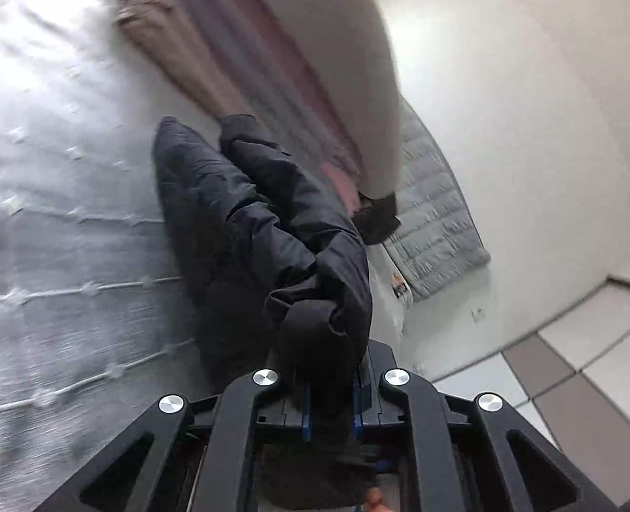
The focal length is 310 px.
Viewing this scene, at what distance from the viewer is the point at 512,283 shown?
1.751 m

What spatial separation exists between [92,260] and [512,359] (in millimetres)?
2157

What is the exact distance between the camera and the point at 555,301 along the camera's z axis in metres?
1.653

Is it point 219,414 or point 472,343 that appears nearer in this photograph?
point 219,414

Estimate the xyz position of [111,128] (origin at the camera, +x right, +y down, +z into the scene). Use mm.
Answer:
(-246, -147, 283)

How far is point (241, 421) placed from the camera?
0.213 ft

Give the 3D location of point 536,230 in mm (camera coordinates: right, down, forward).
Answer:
(1486, -150, 1666)

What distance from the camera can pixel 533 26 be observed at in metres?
1.430

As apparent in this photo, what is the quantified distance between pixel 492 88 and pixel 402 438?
235.3 cm

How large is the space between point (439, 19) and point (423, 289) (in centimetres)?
216.0

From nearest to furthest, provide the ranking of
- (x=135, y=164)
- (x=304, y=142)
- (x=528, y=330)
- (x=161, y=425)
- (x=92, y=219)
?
(x=161, y=425) < (x=92, y=219) < (x=135, y=164) < (x=304, y=142) < (x=528, y=330)

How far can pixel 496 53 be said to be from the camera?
160.8cm

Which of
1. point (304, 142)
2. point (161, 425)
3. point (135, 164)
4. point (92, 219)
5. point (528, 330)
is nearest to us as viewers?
point (161, 425)

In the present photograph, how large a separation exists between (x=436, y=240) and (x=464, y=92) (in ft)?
3.573

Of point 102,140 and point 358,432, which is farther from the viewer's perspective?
point 102,140

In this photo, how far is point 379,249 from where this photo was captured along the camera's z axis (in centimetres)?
167.8

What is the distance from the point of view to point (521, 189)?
1674mm

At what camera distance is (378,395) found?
7.6 centimetres

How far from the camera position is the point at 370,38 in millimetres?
547

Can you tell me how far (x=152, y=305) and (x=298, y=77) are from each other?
606mm

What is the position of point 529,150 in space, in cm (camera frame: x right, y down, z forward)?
(145.9, -69.9, 162.1)

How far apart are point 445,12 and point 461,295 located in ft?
7.494
